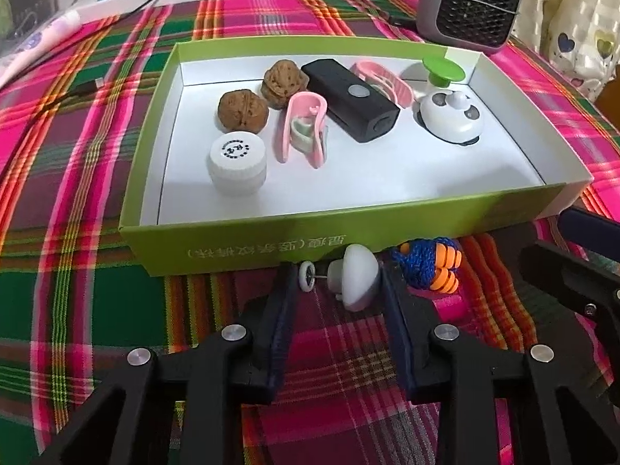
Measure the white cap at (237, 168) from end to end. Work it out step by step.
True size ≈ 3.0 cm
Edge pixels: (237, 131), (237, 194)
Size in the image = 194 − 131 = 63 px
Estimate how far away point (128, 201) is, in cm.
9.4
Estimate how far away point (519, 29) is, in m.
0.61
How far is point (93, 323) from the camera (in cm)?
9.5
